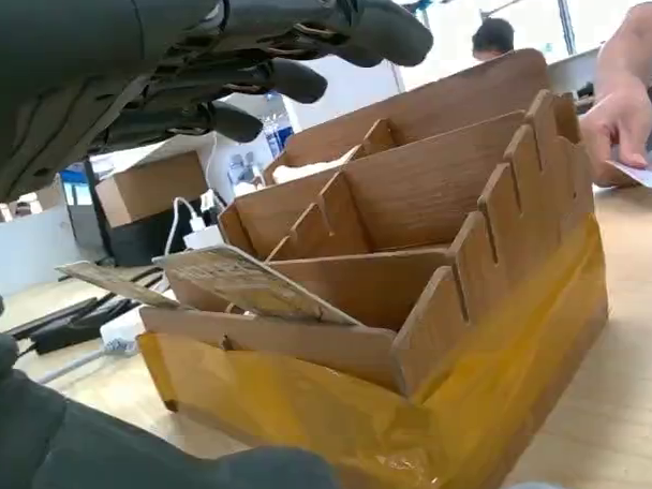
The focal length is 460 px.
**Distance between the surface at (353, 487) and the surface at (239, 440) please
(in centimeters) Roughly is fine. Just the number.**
8

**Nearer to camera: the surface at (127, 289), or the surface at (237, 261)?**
surface at (237, 261)

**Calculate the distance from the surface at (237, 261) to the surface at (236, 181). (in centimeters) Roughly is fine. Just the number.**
90

